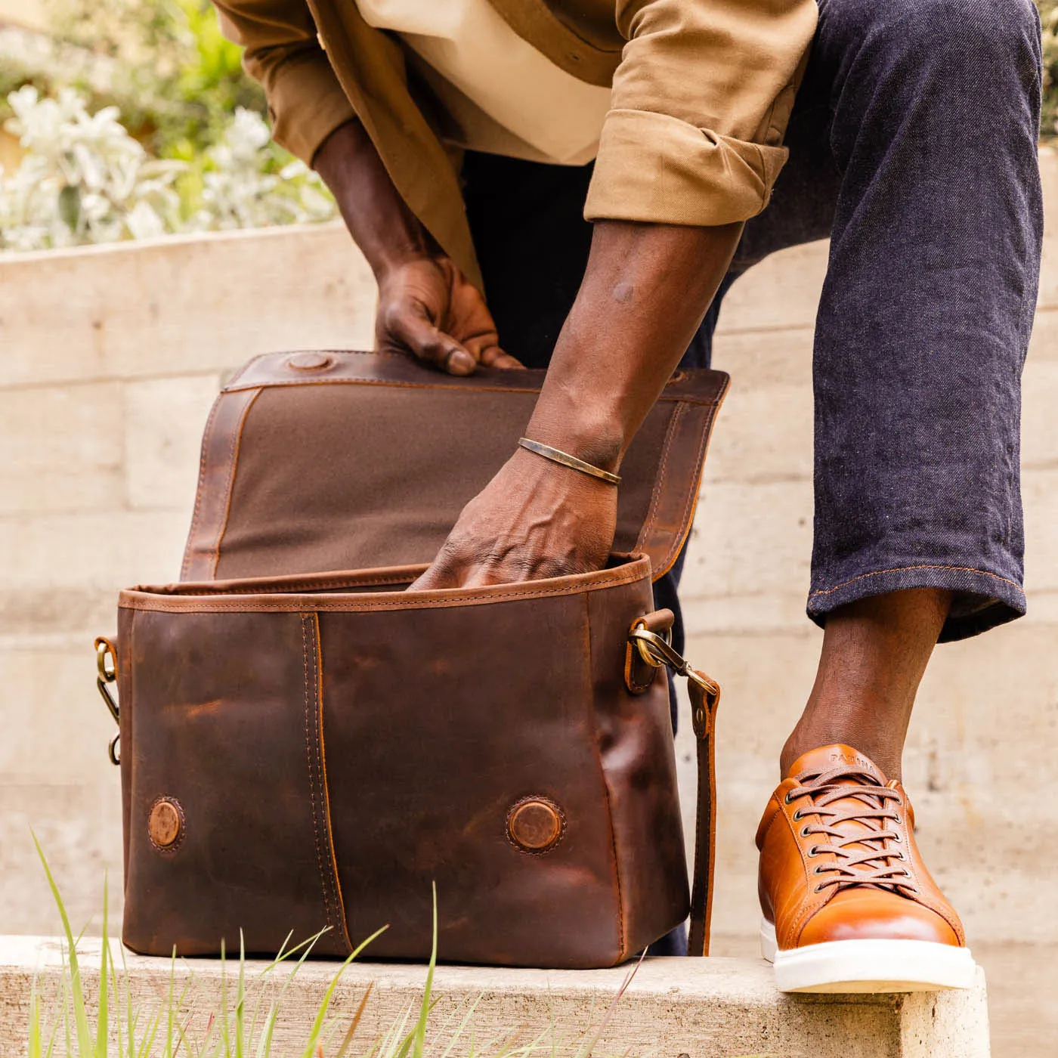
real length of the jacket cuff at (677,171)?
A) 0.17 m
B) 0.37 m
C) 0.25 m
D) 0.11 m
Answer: D)
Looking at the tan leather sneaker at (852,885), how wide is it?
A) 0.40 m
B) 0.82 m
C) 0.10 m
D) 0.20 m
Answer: C)
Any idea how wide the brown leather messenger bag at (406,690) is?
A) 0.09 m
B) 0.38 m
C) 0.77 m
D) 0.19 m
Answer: B)
